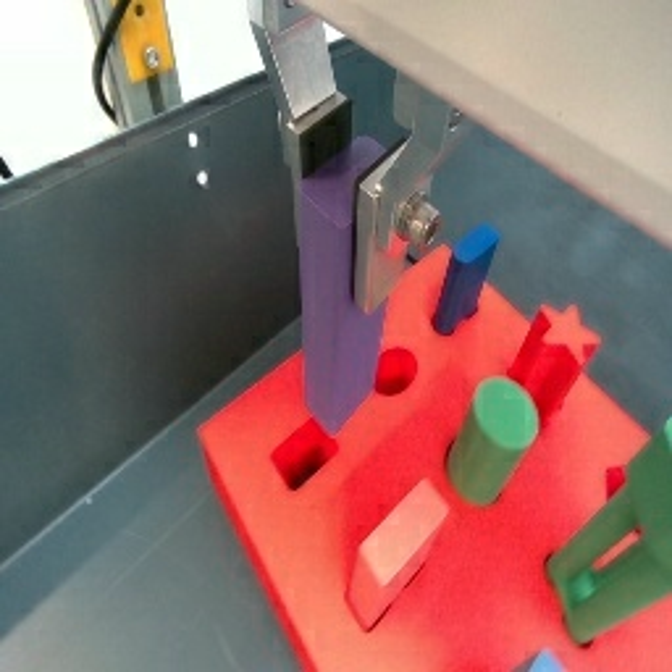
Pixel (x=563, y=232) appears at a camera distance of 0.34 meters.
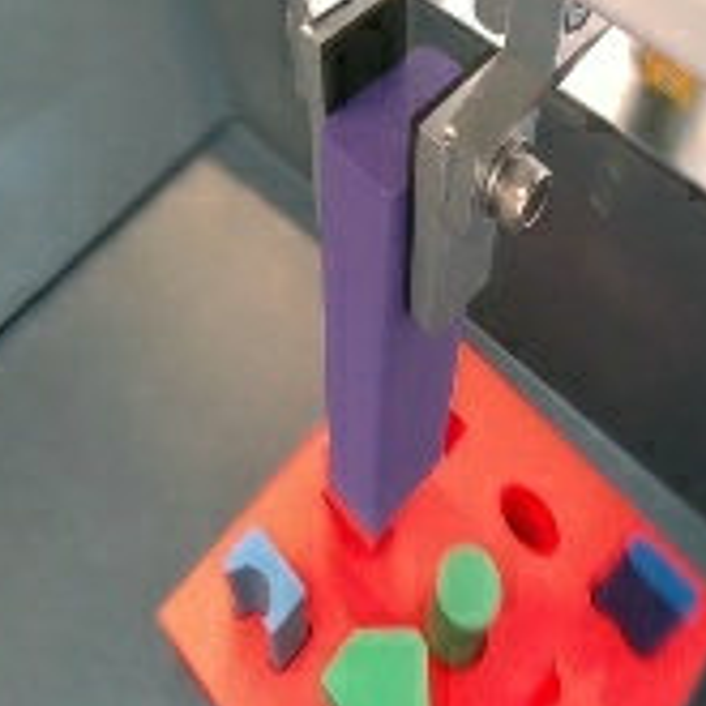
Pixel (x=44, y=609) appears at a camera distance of 0.42 meters.
